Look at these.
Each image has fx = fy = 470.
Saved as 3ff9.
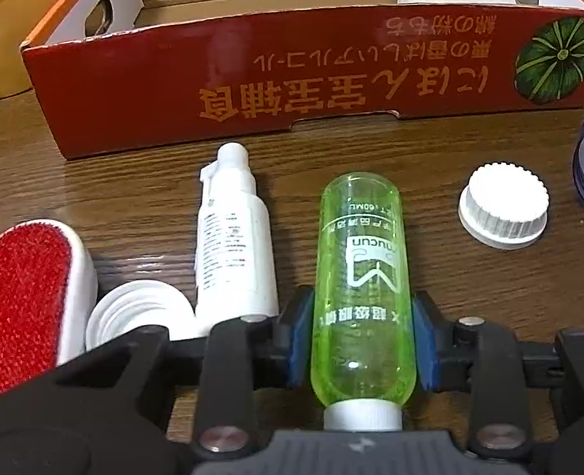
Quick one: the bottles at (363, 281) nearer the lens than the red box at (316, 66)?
yep

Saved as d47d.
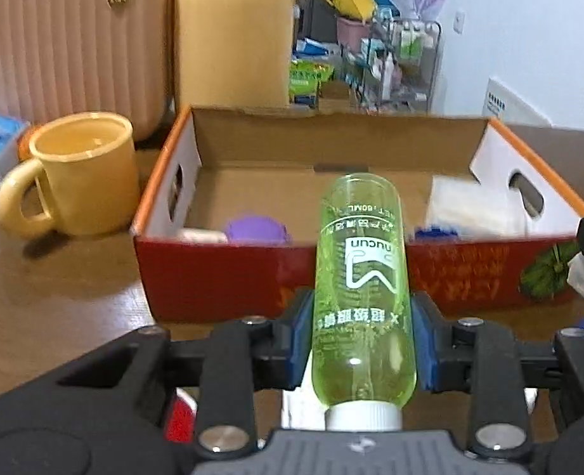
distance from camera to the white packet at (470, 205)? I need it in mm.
379 mm

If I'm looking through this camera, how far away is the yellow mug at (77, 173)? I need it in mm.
352 mm

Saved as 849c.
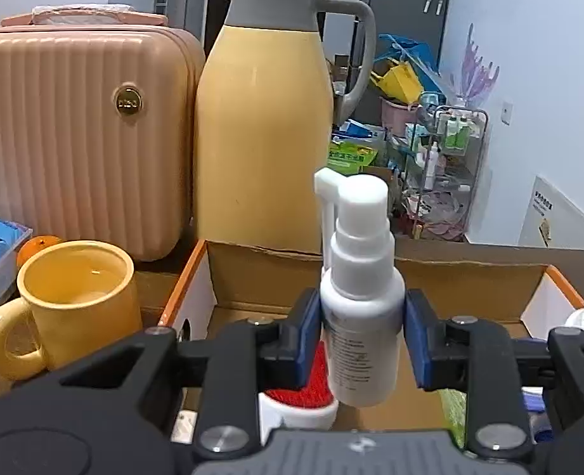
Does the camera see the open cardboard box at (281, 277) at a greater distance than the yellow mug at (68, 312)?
yep

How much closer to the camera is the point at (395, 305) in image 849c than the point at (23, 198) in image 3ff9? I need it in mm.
98 mm

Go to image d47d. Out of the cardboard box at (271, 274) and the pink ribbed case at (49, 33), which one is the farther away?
the pink ribbed case

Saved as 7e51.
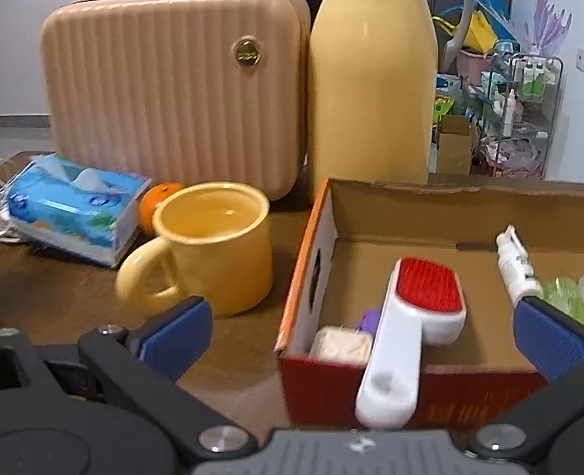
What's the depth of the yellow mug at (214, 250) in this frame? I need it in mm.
354 mm

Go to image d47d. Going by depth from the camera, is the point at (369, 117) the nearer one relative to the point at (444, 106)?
yep

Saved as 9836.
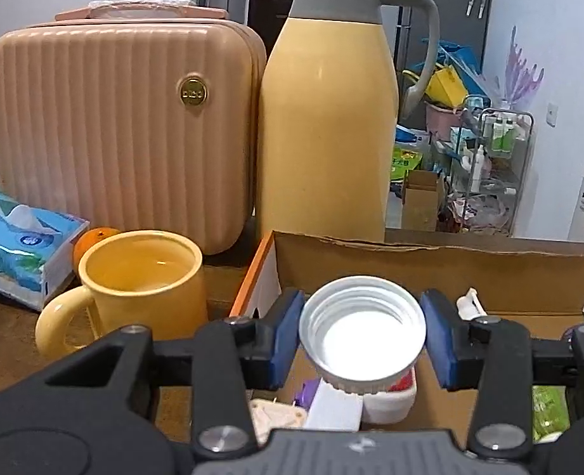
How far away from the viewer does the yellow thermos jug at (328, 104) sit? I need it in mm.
409 mm

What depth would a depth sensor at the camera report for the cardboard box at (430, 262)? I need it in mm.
407 mm

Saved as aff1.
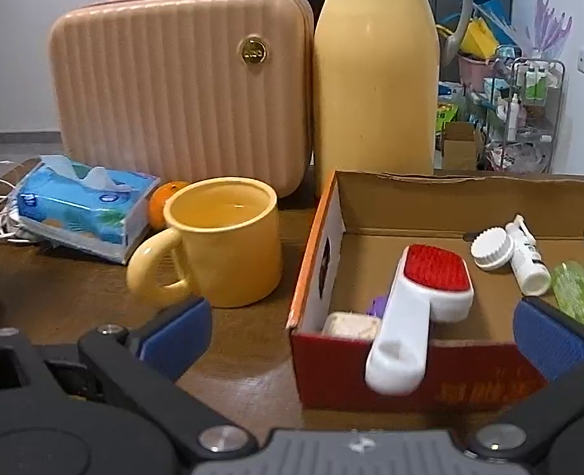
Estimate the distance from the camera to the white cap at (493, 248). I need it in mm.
395 mm

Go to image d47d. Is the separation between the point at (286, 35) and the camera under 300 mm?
nope

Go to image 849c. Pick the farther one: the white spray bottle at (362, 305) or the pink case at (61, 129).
the pink case

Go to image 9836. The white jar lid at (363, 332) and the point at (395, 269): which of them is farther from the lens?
the point at (395, 269)

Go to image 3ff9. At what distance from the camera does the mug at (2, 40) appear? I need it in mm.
275 mm

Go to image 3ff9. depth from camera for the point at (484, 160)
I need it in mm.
227 mm

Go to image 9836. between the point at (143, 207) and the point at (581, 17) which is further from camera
the point at (581, 17)

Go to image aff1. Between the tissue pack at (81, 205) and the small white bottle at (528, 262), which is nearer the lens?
the small white bottle

